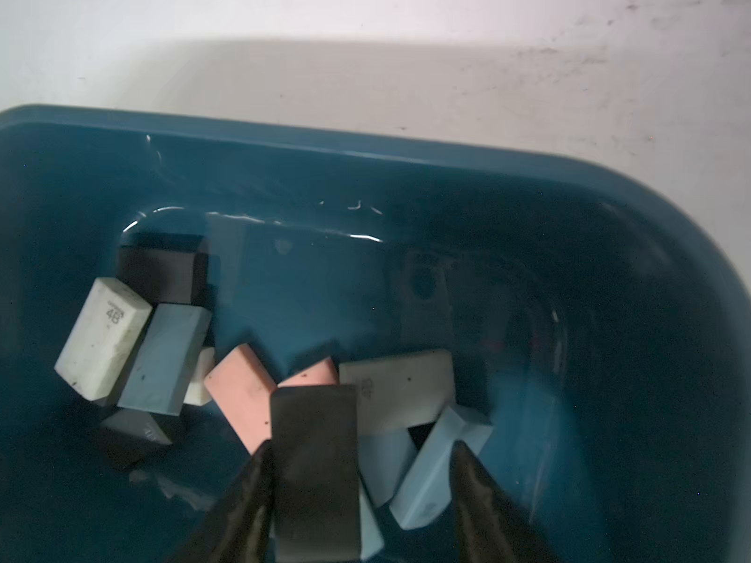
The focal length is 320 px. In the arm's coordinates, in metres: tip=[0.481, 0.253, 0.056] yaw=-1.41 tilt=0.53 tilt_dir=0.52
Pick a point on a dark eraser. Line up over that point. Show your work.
Dark eraser: pixel (314, 438)
Going straight down, the gripper lands at: (359, 459)
Gap right in the picture ≈ -0.010 m
Gap up in the picture ≈ 0.011 m
Picture right, in the arm's axes = (cos(yaw), sin(yaw)) = (cos(-1.41), sin(-1.41)) = (0.160, -0.987)
Picture up, in the arm's axes = (-sin(yaw), cos(yaw)) = (0.987, 0.160)
Move = gap right × picture right + gap up × picture up = -0.010 × (0.160, -0.987) + 0.011 × (0.987, 0.160) = (0.009, 0.012) m
Goal = tip + move = (0.481, 0.253) + (0.009, 0.012) = (0.490, 0.265) m
Length of the move = √(0.009² + 0.012²) = 0.015 m
Lined up already (within 0.02 m)? 0.015 < 0.02, so yes
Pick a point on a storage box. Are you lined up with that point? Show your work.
Storage box: pixel (636, 342)
Going straight down, the gripper lands at: (359, 459)
Gap right in the picture ≈ 0.077 m
Gap up in the picture ≈ 0.035 m
Picture right, in the arm's axes = (cos(yaw), sin(yaw)) = (cos(-1.41), sin(-1.41)) = (0.160, -0.987)
Picture up, in the arm's axes = (-sin(yaw), cos(yaw)) = (0.987, 0.160)
Move = gap right × picture right + gap up × picture up = 0.077 × (0.160, -0.987) + 0.035 × (0.987, 0.160) = (0.047, -0.070) m
Goal = tip + move = (0.481, 0.253) + (0.047, -0.070) = (0.528, 0.183) m
Length of the move = √(0.047² + (-0.070)²) = 0.084 m
Lined up (within 0.02 m)? 0.084 ≥ 0.02, so no
